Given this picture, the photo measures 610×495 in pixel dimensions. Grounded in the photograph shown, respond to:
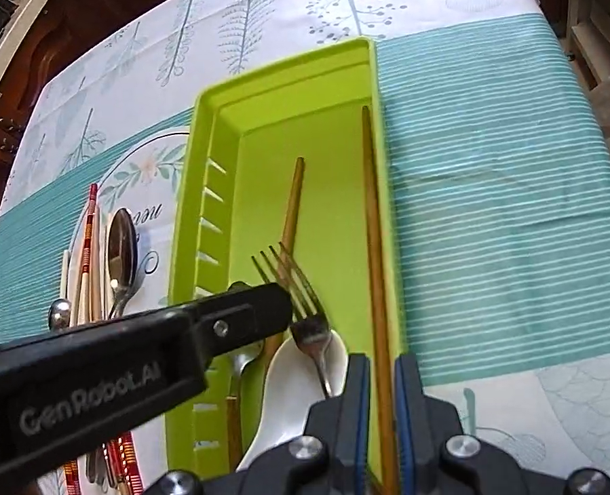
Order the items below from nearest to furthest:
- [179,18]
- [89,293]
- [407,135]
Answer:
1. [407,135]
2. [89,293]
3. [179,18]

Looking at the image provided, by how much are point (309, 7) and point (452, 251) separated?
0.841 ft

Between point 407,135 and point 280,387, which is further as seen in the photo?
point 407,135

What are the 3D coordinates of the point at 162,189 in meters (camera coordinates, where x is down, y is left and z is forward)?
(-0.045, 0.113, 0.312)

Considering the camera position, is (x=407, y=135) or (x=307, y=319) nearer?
(x=307, y=319)

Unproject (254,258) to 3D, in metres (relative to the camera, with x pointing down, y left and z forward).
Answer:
(0.006, 0.030, 0.241)

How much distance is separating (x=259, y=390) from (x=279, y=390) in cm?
1.8

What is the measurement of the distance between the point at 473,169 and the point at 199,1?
0.388m

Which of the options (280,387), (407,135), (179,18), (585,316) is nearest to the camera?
(585,316)

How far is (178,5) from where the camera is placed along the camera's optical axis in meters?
0.434

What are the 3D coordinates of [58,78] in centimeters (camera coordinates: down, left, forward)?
(-26.4, 40.5, 54.0)

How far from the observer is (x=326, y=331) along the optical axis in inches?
7.86

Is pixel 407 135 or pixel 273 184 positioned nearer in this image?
pixel 407 135

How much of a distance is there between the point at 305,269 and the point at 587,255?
149 millimetres

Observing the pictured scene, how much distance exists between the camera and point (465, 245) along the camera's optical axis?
198mm

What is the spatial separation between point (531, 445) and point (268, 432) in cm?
12.7

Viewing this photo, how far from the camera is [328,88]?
0.811 feet

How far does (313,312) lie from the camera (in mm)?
210

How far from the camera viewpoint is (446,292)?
0.195 meters

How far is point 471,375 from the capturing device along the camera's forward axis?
17.6 cm

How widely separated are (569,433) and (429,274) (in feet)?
0.346

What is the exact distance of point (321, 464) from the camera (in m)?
0.075

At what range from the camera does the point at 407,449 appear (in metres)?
0.078
